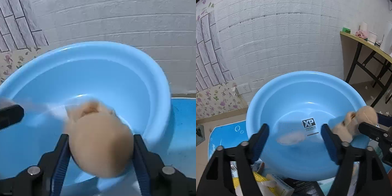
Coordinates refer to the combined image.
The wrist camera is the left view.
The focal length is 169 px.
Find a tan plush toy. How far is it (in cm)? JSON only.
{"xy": [101, 151], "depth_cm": 9.5}
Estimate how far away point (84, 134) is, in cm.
10.1
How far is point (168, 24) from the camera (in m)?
0.60
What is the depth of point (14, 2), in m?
0.64
